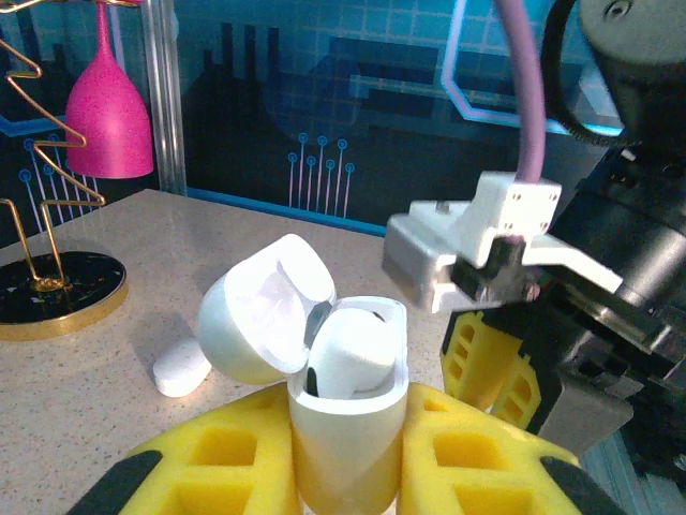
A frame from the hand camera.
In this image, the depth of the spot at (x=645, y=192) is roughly 164 mm.
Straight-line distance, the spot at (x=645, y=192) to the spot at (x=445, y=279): 96 mm.
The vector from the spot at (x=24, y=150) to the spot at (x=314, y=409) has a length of 682 mm.
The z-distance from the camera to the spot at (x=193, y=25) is 715 mm.
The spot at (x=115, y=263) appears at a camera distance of 512 mm.
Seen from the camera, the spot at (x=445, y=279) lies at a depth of 139 mm.
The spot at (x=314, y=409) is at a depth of 65 mm.
